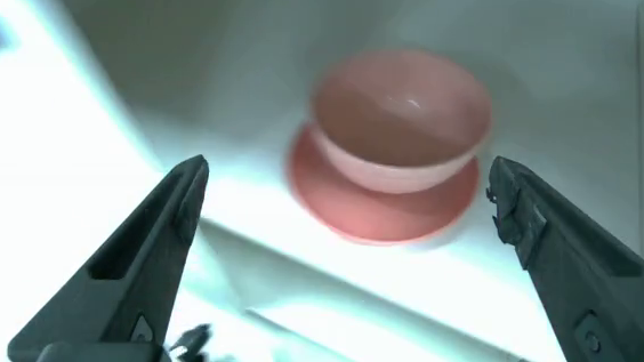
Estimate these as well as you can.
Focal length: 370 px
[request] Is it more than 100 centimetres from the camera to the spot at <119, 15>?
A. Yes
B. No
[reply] B. No
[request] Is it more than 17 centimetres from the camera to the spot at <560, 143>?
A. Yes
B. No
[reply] A. Yes
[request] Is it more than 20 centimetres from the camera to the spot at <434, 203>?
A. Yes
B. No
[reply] A. Yes
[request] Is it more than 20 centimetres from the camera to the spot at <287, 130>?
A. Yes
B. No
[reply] A. Yes
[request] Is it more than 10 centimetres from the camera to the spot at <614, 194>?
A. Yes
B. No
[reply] A. Yes
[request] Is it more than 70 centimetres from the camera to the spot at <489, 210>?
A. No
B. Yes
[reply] A. No
